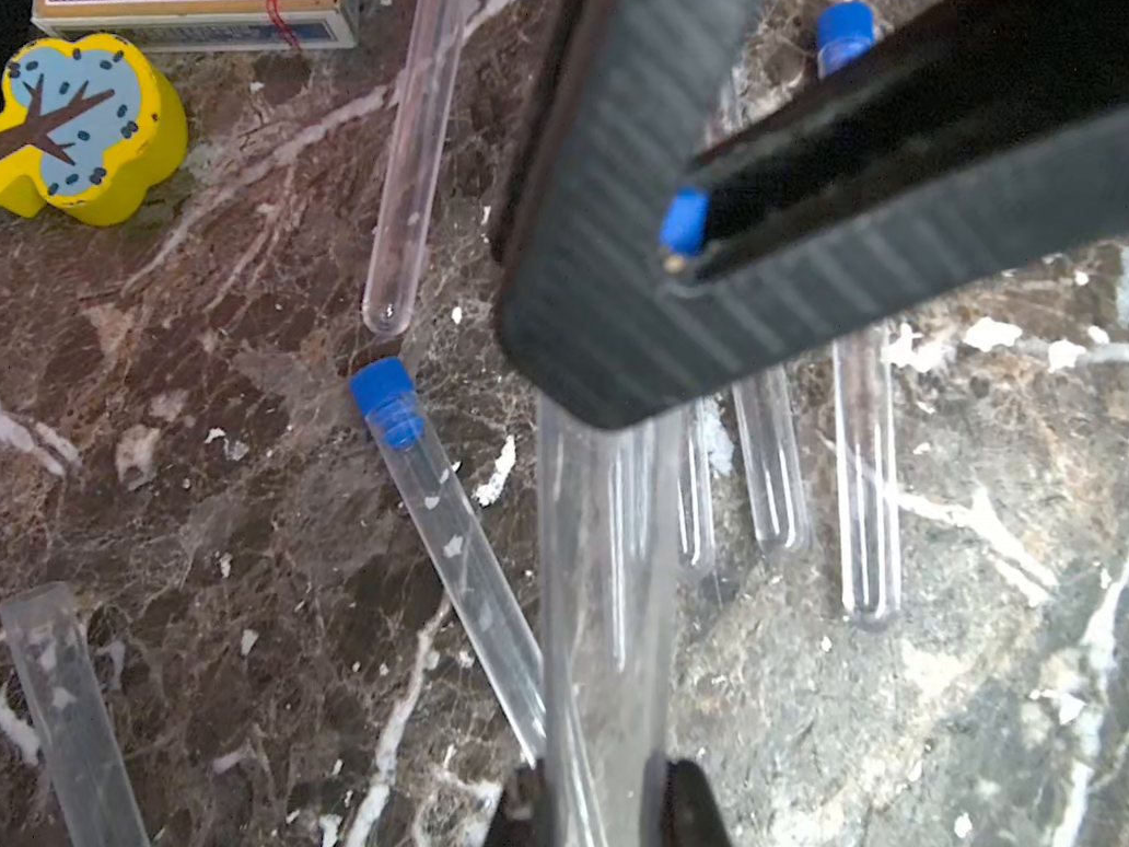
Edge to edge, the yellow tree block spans 56 mm.
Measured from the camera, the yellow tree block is 207 mm away.
